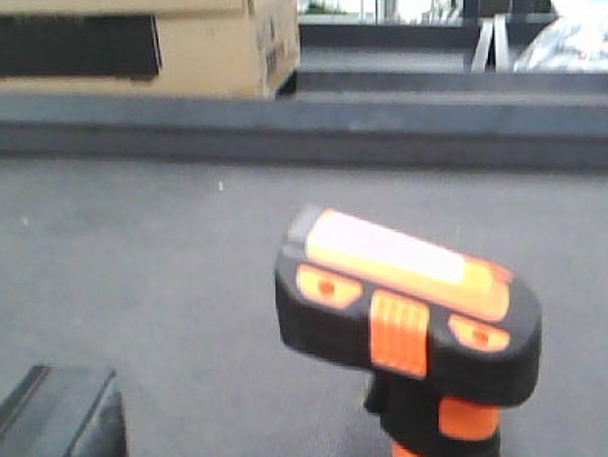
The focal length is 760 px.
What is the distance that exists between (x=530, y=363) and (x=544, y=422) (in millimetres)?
207

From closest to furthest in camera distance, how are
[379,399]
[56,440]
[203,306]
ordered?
[56,440], [379,399], [203,306]

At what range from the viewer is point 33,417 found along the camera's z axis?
0.327ft

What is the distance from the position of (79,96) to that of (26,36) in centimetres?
9.6

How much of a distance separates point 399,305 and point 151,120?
665 mm

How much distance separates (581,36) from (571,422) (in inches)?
47.01

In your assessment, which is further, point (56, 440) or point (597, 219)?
point (597, 219)

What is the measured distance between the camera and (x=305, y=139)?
859mm

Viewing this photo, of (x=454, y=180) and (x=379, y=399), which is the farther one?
(x=454, y=180)

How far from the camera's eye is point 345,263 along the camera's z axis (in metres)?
0.286

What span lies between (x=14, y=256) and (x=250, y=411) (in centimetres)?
32.6

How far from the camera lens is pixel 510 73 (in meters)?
1.005

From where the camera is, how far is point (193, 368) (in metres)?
0.540

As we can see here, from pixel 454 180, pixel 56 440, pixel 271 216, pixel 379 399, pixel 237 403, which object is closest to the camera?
pixel 56 440

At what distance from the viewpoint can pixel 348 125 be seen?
0.839 metres

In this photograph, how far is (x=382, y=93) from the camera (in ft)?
3.427

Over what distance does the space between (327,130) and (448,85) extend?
255 mm

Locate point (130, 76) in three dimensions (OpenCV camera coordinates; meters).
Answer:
(-0.202, -0.179, 0.911)

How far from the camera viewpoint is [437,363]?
0.271m

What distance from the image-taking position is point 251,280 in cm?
64.3

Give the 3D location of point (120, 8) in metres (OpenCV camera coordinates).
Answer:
(-0.203, -0.246, 0.869)

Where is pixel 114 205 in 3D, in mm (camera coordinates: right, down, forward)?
(-192, -24, 799)

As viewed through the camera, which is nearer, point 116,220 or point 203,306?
point 203,306
